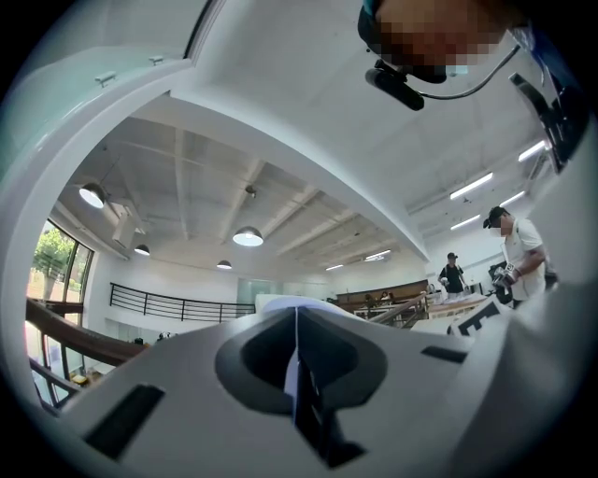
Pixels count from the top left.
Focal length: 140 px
Need depth of the spot at pixel (366, 269) from the camera. Measure in feet.
Close to 21.7 feet.
Estimate depth: the spot at pixel (405, 200). Measure in feet.
About 11.7 feet from the camera.
Which of these is closer to the viewer: the spot at pixel (295, 164) or the spot at pixel (418, 251)?
The spot at pixel (295, 164) is nearer.
What distance separates the spot at pixel (243, 237) from the spot at pixel (295, 164)? Measure in feet.
Best guess: 5.2 feet.
